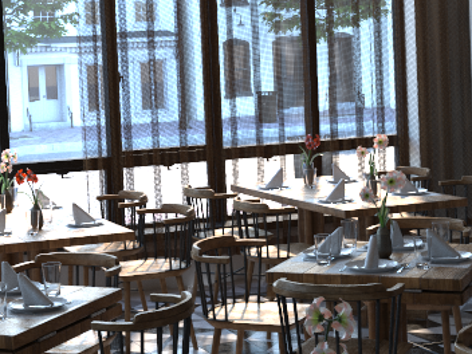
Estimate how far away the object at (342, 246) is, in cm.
550.9
